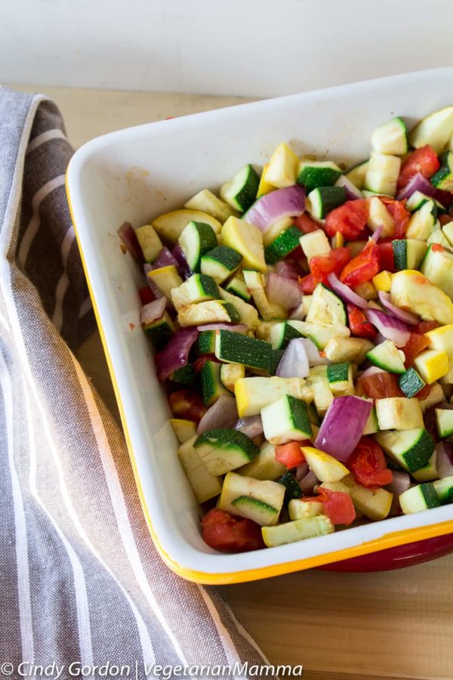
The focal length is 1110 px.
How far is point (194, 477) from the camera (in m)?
0.535
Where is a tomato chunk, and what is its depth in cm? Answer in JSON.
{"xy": [230, 532], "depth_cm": 51.3}
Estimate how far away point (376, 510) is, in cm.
52.6
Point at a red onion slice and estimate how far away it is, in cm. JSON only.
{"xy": [343, 426], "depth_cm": 52.6}
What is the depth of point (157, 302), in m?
0.574
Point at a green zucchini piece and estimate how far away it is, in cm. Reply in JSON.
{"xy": [224, 449], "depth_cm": 52.7}
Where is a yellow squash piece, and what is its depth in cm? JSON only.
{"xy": [244, 242], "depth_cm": 57.6}
